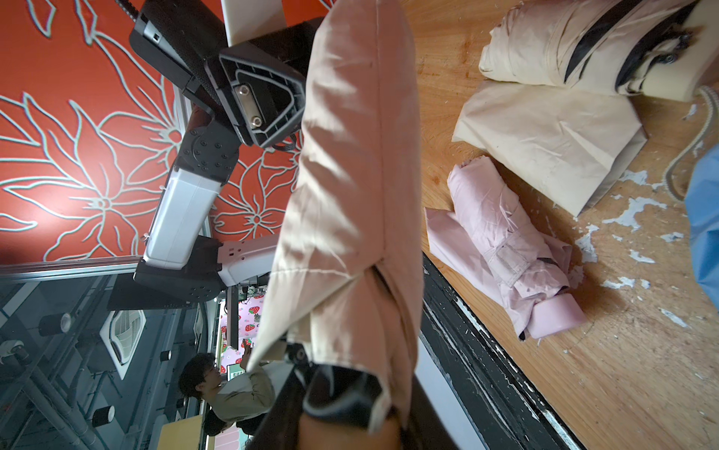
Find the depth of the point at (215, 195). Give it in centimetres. 35 centimetres
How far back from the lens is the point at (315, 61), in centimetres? 11 centimetres
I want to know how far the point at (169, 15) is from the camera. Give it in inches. 9 inches
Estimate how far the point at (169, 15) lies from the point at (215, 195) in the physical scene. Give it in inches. 7 inches
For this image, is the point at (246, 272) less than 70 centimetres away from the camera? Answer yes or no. yes
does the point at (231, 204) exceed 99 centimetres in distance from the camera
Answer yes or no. no
